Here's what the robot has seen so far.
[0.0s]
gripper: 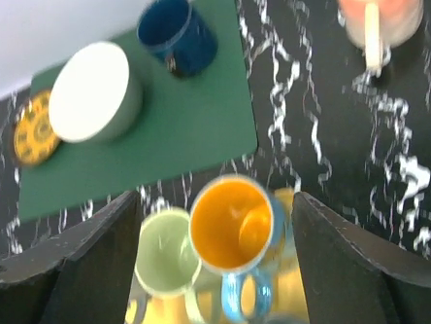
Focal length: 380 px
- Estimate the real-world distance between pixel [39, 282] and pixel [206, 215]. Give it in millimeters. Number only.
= 299
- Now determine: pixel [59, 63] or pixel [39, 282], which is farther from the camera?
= pixel [59, 63]
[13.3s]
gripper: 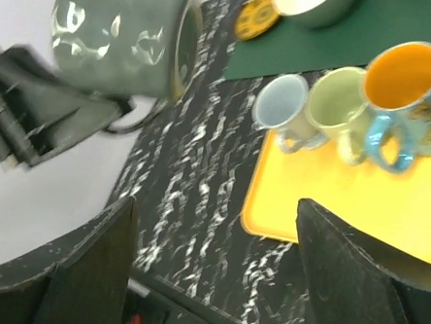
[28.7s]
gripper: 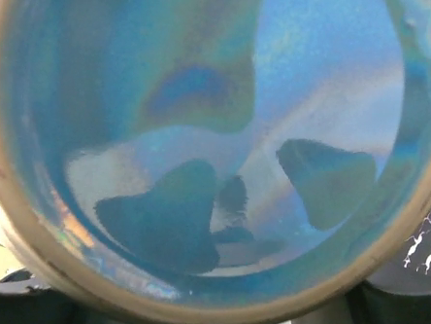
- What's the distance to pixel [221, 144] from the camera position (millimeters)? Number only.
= 68
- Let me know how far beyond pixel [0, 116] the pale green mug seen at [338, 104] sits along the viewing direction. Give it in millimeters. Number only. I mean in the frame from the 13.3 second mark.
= 224
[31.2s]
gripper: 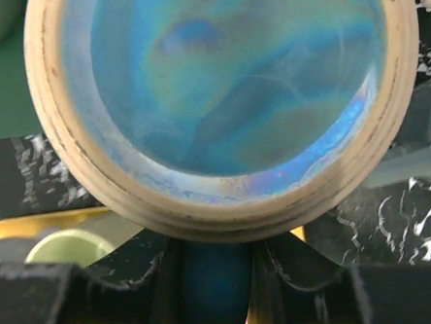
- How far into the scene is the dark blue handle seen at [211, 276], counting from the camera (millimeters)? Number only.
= 106
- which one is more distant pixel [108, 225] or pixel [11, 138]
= pixel [11, 138]
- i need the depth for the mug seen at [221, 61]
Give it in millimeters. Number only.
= 87
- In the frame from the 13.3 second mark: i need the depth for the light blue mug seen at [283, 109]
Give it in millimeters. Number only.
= 553
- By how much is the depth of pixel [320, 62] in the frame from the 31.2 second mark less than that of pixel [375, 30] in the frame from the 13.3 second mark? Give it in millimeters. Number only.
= 506
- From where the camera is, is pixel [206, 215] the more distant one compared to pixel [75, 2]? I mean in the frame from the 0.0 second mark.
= No.
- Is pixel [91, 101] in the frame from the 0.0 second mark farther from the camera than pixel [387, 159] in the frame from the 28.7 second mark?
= Yes.
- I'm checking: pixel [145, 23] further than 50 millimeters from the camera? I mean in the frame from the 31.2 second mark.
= Yes.
